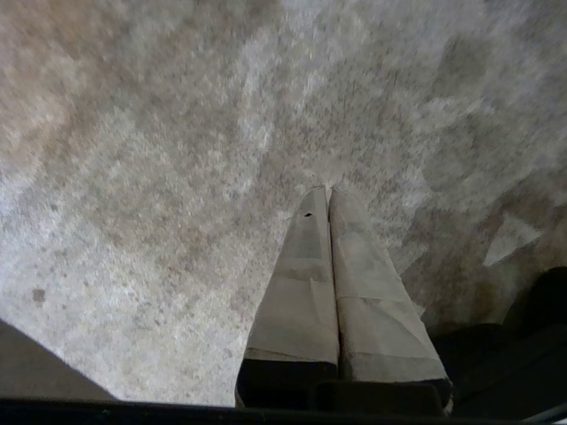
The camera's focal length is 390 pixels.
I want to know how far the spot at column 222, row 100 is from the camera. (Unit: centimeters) Approx. 44.7 cm.
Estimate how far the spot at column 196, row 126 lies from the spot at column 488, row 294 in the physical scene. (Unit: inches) Approx. 17.2 in.
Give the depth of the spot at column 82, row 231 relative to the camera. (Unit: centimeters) Approx. 50.6 cm.
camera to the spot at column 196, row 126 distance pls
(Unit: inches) Approx. 18.0 in.
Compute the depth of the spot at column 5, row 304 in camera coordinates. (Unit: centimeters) Approx. 54.6 cm.
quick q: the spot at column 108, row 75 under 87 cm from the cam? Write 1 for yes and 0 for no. 1
